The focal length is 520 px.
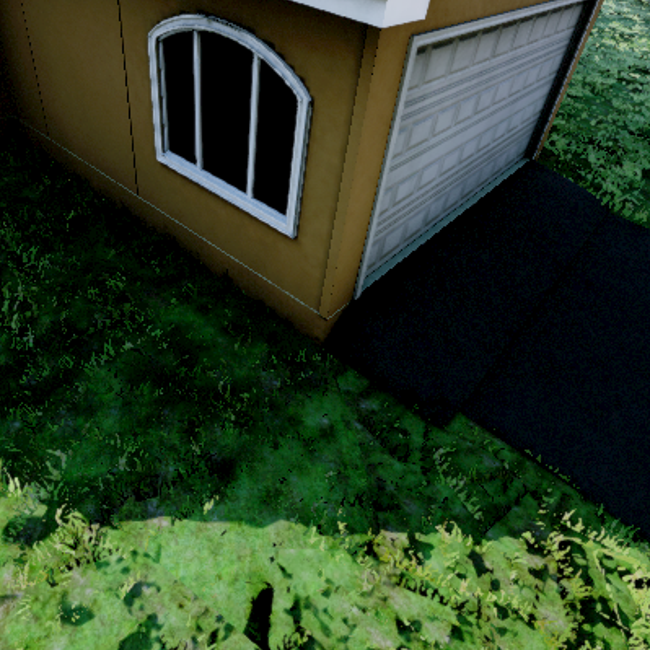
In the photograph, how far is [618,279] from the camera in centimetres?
701

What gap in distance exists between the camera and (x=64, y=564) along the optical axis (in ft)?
11.9

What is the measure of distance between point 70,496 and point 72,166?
4.85m

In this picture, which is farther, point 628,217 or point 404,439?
point 628,217

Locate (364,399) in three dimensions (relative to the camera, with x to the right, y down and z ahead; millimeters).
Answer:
(355, 670, 4976)

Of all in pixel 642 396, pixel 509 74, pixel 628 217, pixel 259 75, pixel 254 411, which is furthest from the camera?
pixel 628 217

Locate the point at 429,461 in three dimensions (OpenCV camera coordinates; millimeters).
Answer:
(876, 1133, 4623)

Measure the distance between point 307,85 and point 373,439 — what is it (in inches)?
118

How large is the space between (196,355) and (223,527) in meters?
1.67

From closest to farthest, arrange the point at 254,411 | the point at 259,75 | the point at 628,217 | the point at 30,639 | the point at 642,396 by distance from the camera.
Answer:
the point at 30,639, the point at 259,75, the point at 254,411, the point at 642,396, the point at 628,217

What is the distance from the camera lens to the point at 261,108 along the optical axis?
14.1ft

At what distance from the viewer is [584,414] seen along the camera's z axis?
17.2 ft

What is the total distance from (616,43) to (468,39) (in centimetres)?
1750

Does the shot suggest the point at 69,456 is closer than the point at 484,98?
Yes

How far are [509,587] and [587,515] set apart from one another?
101cm

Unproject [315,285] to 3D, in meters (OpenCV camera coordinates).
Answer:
(-0.10, -0.39, 4.96)

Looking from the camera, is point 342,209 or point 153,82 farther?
point 153,82

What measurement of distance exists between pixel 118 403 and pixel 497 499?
3269mm

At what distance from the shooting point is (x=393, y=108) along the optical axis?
3941 millimetres

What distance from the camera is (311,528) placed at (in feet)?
13.1

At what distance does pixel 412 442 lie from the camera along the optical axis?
473cm

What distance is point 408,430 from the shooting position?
15.8 feet

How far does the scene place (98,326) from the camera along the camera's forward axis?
202 inches
